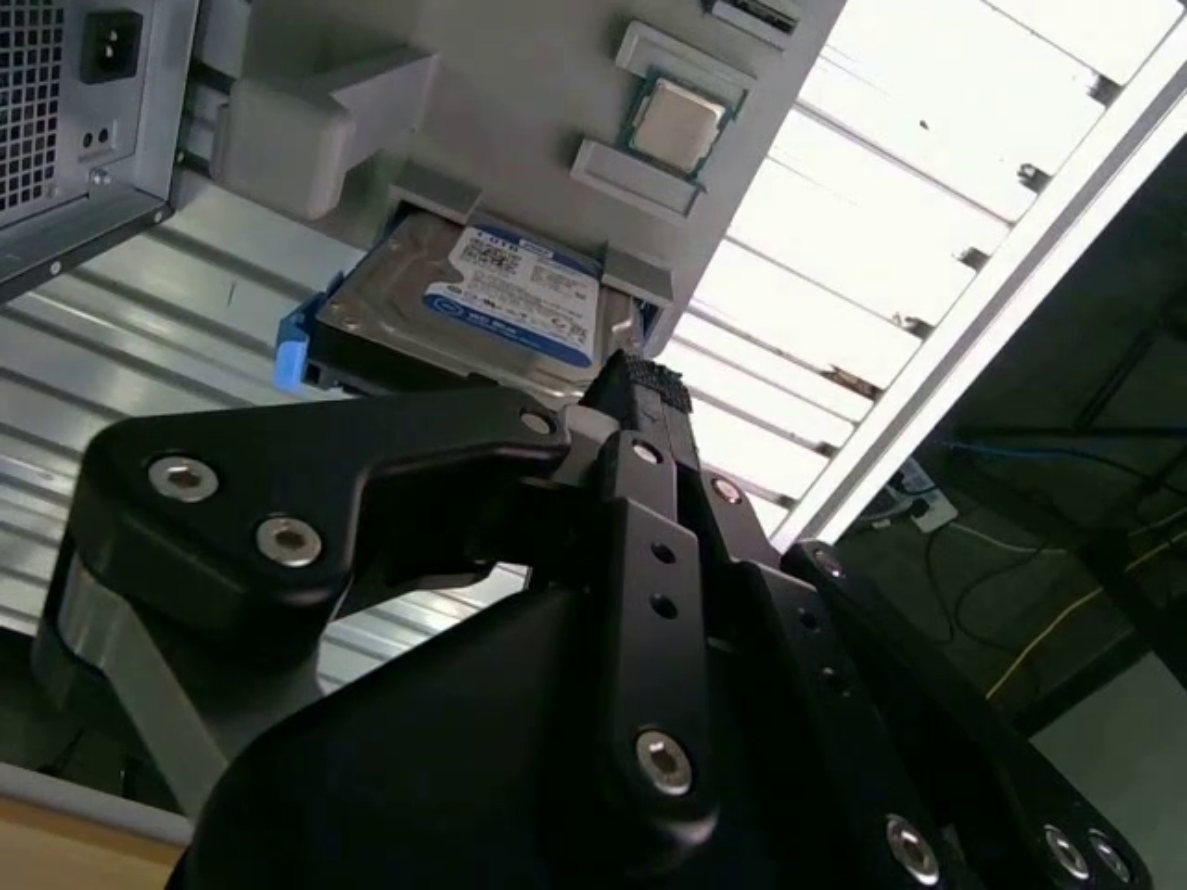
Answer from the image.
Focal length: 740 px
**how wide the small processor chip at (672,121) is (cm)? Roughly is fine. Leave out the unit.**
3

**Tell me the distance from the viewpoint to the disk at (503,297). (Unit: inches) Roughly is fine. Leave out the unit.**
10

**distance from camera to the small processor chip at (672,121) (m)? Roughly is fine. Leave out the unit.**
0.30

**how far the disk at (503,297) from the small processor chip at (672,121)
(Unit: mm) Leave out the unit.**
110

